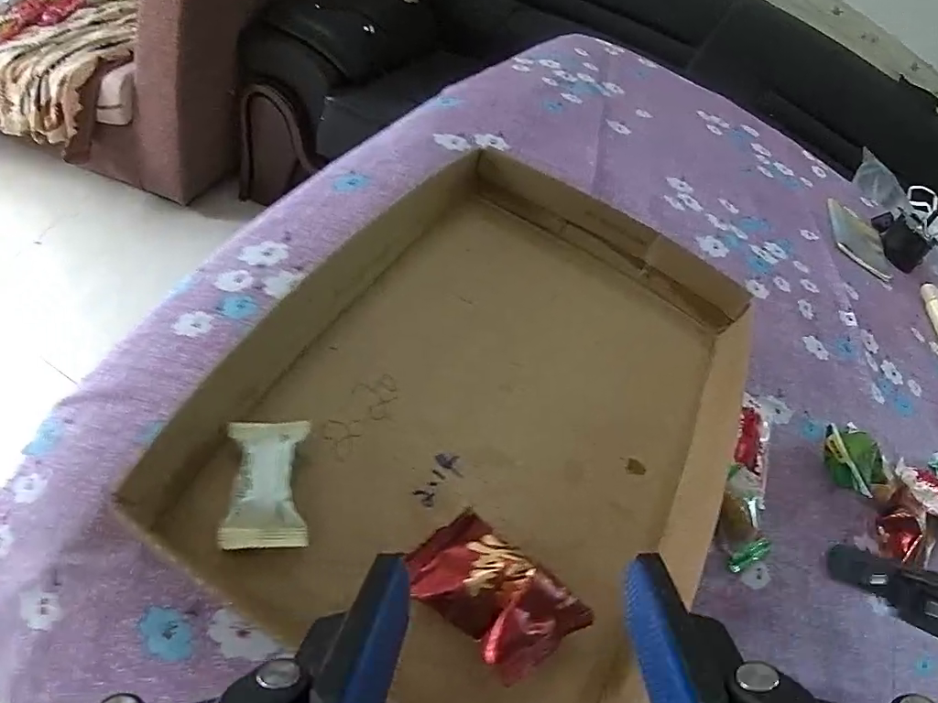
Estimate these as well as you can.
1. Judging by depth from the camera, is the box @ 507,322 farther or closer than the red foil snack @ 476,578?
farther
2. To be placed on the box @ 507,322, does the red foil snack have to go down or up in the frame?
up
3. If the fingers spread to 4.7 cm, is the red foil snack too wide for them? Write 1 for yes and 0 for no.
0
